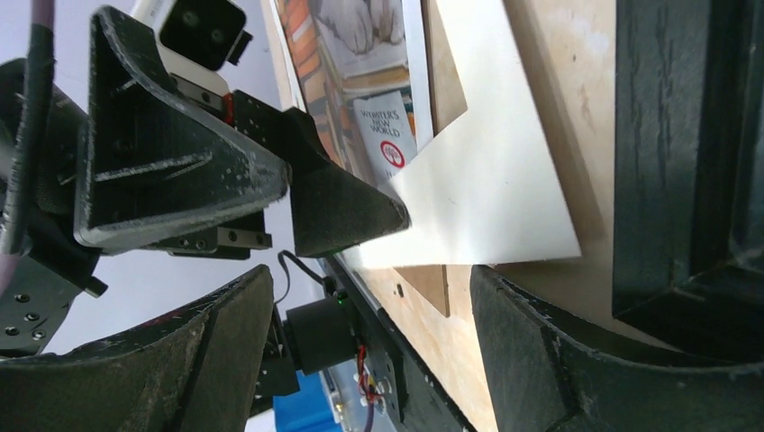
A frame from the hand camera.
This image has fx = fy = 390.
- Check whether the wooden block @ (x=425, y=278) lies right of the TCP. Write 1 for yes and 0 for no.
- 1
- camera to the wooden block @ (x=425, y=278) distance pls
In millimetres, please.
- It's roughly 207mm from the lens.
